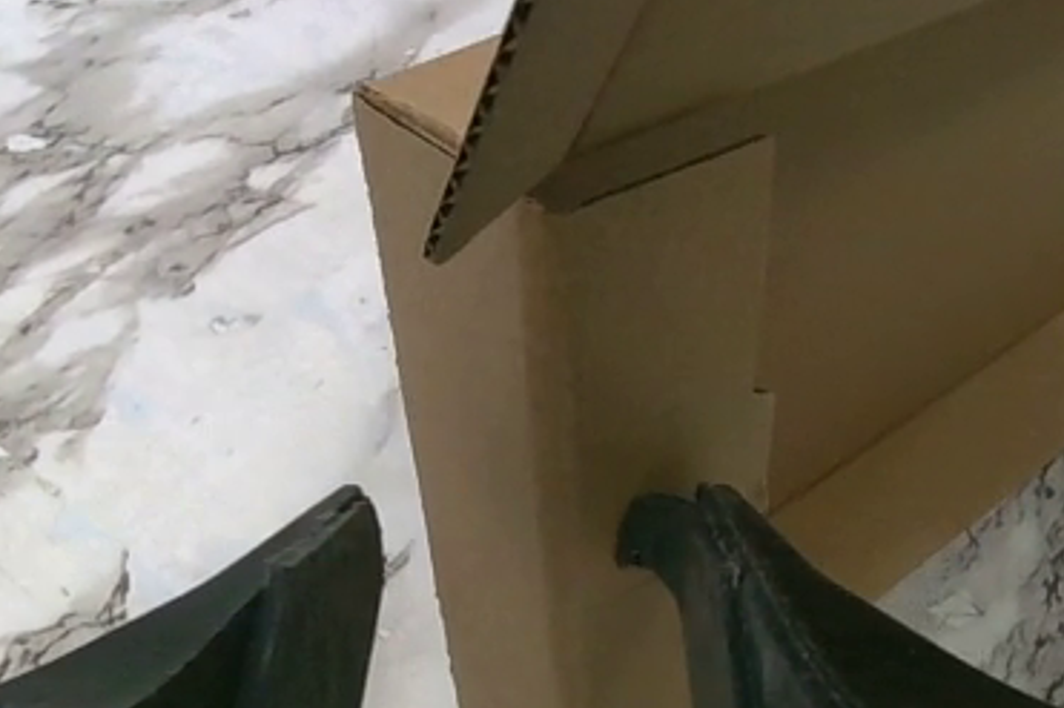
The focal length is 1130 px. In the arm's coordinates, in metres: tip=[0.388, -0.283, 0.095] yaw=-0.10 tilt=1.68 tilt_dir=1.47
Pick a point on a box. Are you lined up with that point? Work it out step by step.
Box: pixel (821, 196)
Spot straight below the gripper: (526, 510)
Offset right in the image: about 0.046 m
Offset up in the image: about 0.054 m
Image right, in the arm's axes = (cos(yaw), sin(yaw)) = (cos(-0.10), sin(-0.10)) = (0.995, -0.100)
Image up, in the arm's axes = (-sin(yaw), cos(yaw)) = (0.100, 0.995)
Move = offset right * image right + offset up * image up = 0.046 * (0.995, -0.100) + 0.054 * (0.100, 0.995) = (0.051, 0.049) m
Target = tip + move = (0.388, -0.283) + (0.051, 0.049) = (0.439, -0.234) m
Length of the move = sqrt(0.051^2 + 0.049^2) = 0.071 m
Lined up (within 0.02 m)? 0.071 >= 0.02, so no
